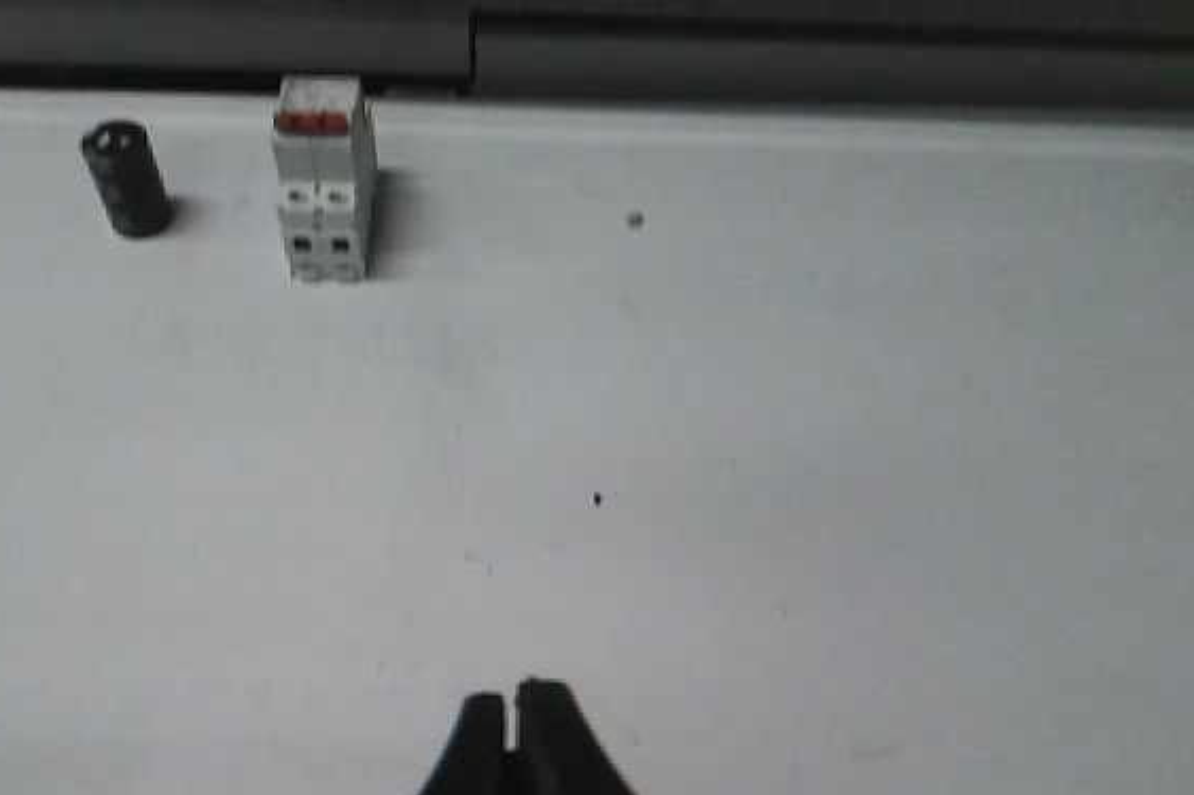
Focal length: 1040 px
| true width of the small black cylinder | 2.8 cm |
